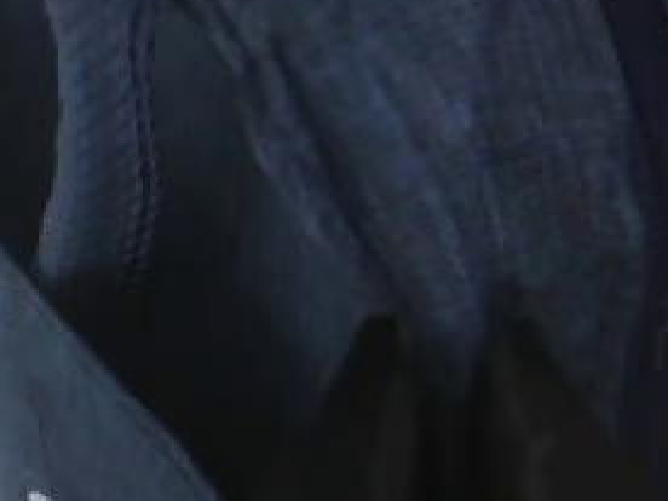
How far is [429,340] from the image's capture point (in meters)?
0.108

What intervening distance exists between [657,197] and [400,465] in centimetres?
5.4

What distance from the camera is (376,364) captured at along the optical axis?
106 millimetres

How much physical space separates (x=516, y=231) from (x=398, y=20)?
0.024 metres

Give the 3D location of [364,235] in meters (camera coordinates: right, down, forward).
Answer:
(0.003, -0.001, 0.111)

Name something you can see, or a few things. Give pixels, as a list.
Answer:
- strap handle (100, 42)

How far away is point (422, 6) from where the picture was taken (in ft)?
0.379

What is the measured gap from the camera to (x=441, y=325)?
112 mm

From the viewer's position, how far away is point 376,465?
0.299 feet

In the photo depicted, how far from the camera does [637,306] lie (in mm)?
130

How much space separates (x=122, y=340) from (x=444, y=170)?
58 mm

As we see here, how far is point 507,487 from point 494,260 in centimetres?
3.2

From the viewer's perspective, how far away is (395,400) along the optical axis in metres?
0.100

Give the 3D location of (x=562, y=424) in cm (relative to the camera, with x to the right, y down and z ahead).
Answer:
(1.9, 1.4, 9.8)

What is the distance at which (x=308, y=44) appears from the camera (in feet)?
0.364
